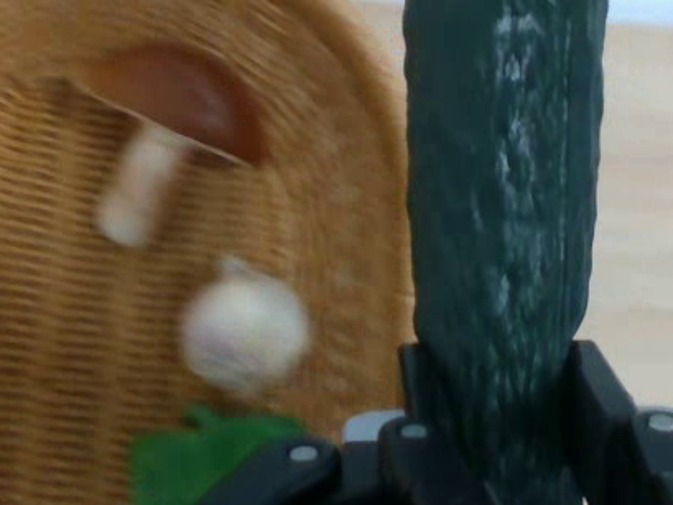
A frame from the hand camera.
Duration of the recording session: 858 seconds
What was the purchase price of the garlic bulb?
The photo cannot show that.

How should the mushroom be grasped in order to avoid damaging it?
Gently, with light pressure.

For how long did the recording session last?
The recording session lasted 858 seconds.

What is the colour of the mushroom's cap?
The cap of the mushroom is brown.

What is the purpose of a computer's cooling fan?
To prevent components from overheating.

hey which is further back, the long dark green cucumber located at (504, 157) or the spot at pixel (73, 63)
spot at pixel (73, 63)

